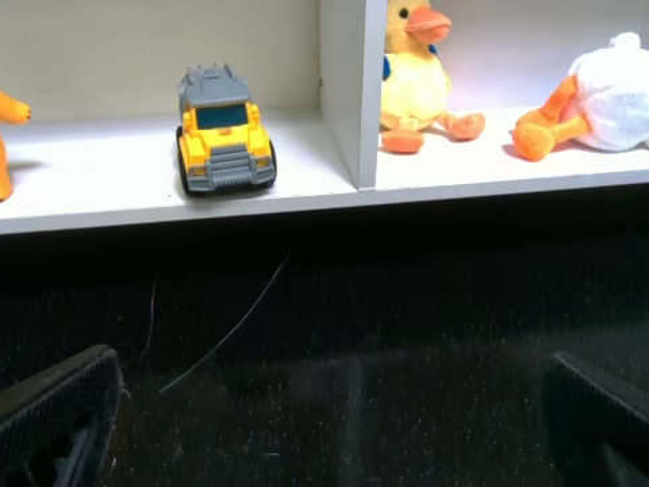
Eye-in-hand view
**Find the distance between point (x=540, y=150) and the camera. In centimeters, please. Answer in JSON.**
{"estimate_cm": 33.1}

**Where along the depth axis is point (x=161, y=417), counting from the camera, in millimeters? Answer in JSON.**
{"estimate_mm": 256}

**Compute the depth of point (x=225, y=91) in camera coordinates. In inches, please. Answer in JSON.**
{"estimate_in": 10.6}

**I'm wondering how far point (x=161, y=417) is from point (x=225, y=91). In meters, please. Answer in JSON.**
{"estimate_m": 0.202}

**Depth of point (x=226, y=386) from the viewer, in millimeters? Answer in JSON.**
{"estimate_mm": 276}

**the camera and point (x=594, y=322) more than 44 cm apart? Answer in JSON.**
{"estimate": false}

